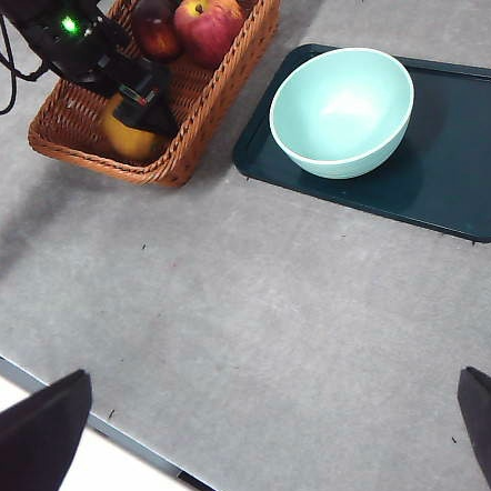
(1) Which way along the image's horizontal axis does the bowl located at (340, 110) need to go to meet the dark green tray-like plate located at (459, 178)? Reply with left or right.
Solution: right
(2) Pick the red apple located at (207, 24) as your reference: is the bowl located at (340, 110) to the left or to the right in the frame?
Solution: right
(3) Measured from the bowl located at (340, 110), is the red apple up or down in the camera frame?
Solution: up
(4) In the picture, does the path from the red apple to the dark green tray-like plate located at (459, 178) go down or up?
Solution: down
